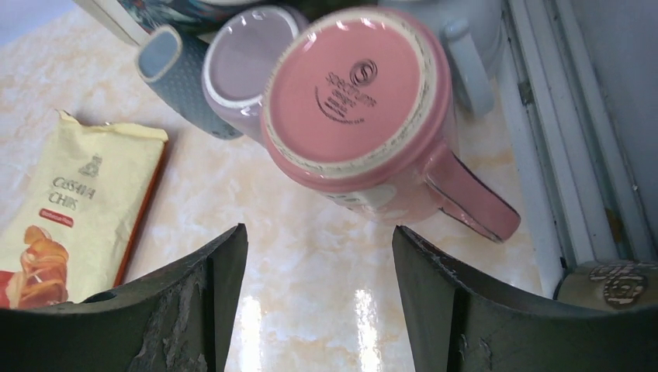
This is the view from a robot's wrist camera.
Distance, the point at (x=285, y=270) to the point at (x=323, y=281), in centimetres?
3.3 cm.

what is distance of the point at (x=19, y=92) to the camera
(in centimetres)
48.7 cm.

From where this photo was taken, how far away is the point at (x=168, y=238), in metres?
0.313 m.

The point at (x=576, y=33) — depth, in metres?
0.263 m.

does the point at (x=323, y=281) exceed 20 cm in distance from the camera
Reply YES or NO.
YES.

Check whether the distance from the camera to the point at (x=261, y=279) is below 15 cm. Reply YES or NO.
NO.

